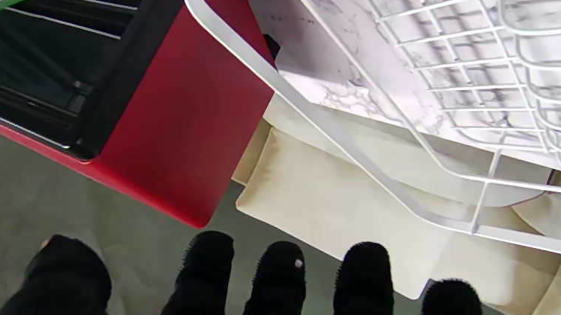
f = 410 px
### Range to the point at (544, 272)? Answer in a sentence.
The point at (544, 272) is at a depth of 52.0 centimetres.

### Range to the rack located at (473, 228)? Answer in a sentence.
The rack located at (473, 228) is at a depth of 35.5 centimetres.

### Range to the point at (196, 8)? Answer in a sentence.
The point at (196, 8) is at a depth of 21.2 centimetres.

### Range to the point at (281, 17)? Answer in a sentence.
The point at (281, 17) is at a depth of 37.8 centimetres.

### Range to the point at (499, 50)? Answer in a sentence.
The point at (499, 50) is at a depth of 30.5 centimetres.

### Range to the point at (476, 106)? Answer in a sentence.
The point at (476, 106) is at a depth of 36.9 centimetres.

